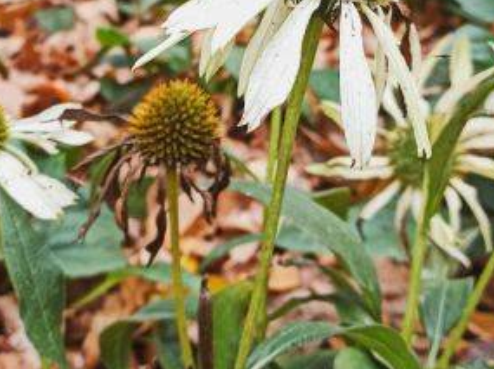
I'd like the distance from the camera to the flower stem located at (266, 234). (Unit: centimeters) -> 34.3
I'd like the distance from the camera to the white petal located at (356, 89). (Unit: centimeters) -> 30.5
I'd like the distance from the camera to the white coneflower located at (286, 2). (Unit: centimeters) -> 34.0
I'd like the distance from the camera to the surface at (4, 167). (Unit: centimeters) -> 42.3
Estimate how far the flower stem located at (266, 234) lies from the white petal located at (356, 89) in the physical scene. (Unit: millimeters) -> 62
